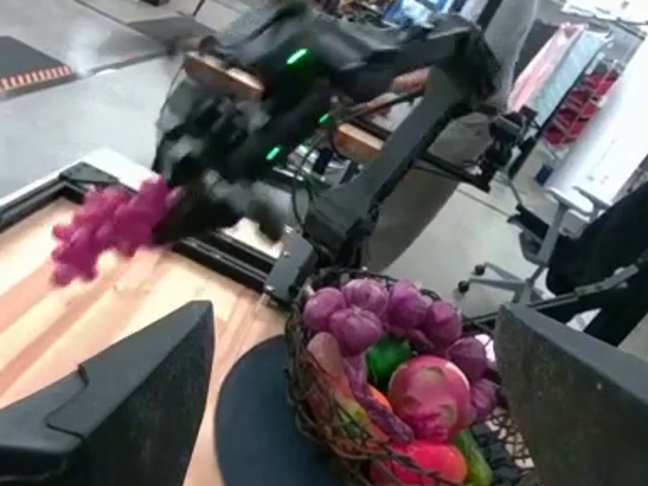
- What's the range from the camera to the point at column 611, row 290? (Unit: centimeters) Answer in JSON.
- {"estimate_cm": 67.5}
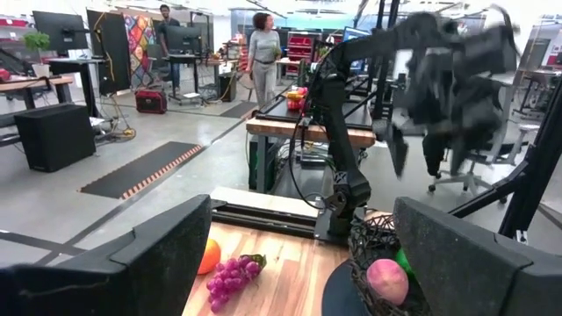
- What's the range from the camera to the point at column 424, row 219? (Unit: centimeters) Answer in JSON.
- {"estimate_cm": 8.7}
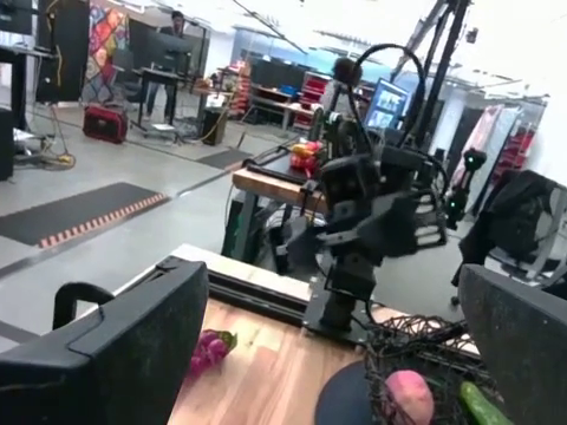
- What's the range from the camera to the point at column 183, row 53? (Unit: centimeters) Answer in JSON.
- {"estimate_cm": 538.9}
